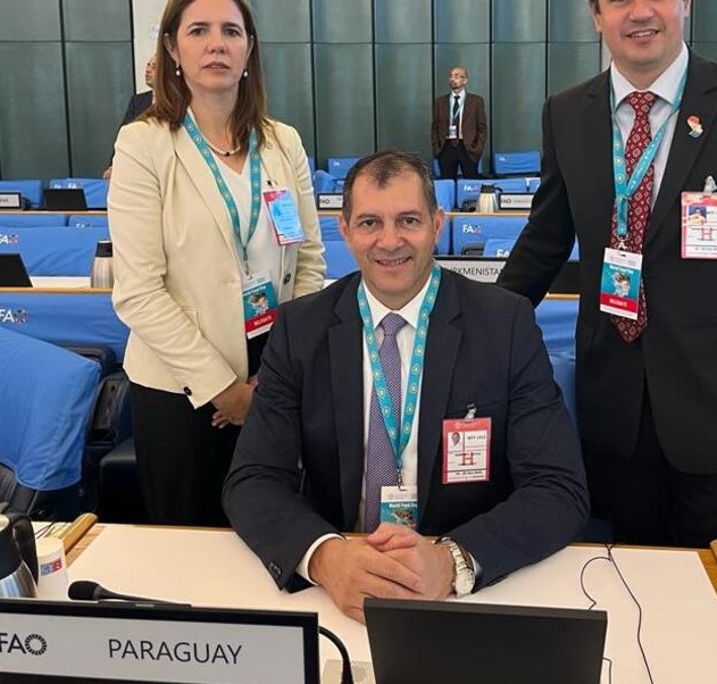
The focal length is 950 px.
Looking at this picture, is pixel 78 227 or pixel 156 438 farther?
pixel 78 227

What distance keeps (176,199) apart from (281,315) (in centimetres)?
50

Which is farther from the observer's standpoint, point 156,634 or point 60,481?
point 60,481

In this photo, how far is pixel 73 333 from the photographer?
3.63 m

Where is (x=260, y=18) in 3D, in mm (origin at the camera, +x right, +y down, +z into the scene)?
(-1205, -3986, 11586)

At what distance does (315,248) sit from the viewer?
254 centimetres

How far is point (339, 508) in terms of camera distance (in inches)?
74.3

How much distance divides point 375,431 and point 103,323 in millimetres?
2073

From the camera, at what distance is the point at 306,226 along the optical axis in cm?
251

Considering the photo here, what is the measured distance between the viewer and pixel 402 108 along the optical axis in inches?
477

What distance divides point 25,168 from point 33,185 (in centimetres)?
141

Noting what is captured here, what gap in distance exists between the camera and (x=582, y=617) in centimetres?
103

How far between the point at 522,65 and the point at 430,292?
429 inches

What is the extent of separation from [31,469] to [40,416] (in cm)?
12

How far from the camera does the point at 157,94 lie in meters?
2.31

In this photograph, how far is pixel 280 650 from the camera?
1118 millimetres

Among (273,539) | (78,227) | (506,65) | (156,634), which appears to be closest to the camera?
(156,634)

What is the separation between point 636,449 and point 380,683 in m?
1.02

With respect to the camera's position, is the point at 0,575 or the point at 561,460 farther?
the point at 561,460

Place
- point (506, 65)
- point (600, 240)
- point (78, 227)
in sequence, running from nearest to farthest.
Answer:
point (600, 240) → point (78, 227) → point (506, 65)

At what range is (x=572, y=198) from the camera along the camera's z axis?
6.61ft

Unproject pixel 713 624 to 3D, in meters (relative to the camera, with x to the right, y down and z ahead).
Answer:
(0.51, 0.41, 1.37)

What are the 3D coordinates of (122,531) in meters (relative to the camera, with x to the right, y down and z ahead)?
(-0.43, 0.35, 1.75)
